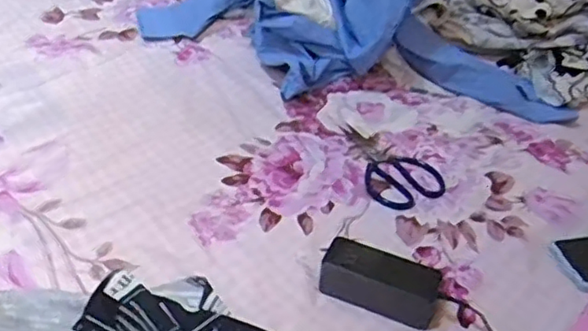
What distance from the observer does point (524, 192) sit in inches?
34.96

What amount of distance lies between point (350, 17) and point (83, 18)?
0.516m

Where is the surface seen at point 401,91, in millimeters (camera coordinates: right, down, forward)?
(182, -127, 1073)

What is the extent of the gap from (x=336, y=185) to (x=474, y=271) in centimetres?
21.3

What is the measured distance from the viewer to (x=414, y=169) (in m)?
0.918

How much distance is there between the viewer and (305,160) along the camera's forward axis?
2.944 feet

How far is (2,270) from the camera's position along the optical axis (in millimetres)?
699

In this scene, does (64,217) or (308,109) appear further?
(308,109)

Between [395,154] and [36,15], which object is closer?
[395,154]

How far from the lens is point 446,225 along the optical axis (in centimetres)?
82.5

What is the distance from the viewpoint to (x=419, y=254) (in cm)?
78.4

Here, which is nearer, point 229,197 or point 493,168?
point 229,197

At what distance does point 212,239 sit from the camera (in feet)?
2.537

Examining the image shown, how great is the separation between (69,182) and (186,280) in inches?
9.79

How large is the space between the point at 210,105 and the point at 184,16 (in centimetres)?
23.9

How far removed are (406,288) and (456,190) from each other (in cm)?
22.6

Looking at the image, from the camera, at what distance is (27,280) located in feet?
2.274

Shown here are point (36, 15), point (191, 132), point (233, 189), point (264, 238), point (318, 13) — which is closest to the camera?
point (264, 238)

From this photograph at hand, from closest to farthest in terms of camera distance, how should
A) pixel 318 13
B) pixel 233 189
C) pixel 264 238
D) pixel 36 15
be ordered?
pixel 264 238, pixel 233 189, pixel 318 13, pixel 36 15

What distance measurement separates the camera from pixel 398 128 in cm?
99.6

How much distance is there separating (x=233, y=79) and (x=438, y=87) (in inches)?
13.65

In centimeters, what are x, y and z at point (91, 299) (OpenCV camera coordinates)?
(-21.8, 14.3, 66.5)

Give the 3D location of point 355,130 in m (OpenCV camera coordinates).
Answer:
(0.094, -0.055, 0.981)
